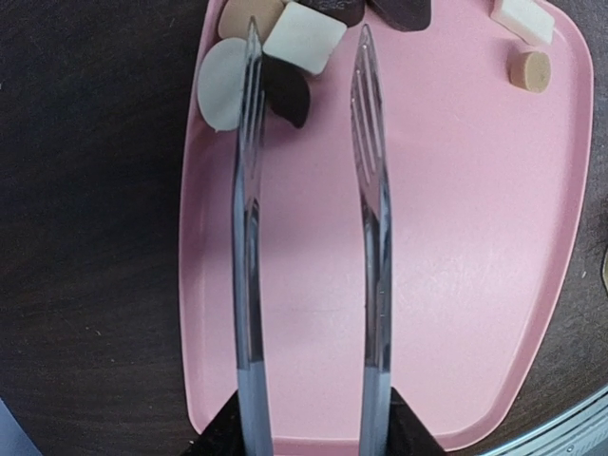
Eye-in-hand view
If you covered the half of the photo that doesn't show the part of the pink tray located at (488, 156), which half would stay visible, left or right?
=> Right.
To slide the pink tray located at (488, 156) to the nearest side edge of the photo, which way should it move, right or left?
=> Right.
